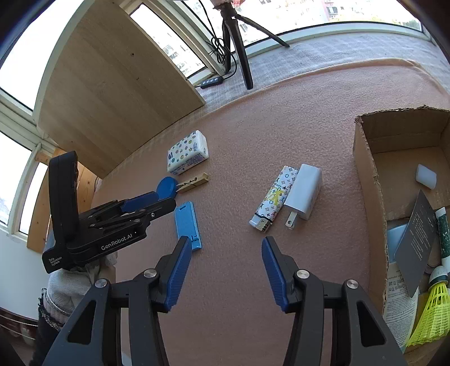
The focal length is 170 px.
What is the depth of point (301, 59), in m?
0.259
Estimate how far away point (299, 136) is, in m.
0.208
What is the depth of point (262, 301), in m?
0.164
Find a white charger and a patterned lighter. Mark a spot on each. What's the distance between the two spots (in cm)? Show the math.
White charger: at (302, 196), depth ~ 14.9 cm
Patterned lighter: at (264, 216), depth ~ 18.8 cm
Difference across the image ~ 3.5 cm
Depth difference = 18.8 - 14.9 = 3.9 cm
Straight-line distance = sqrt(difference across the image**2 + depth difference**2) = sqrt(3.5**2 + 3.9**2) = 5.2 cm
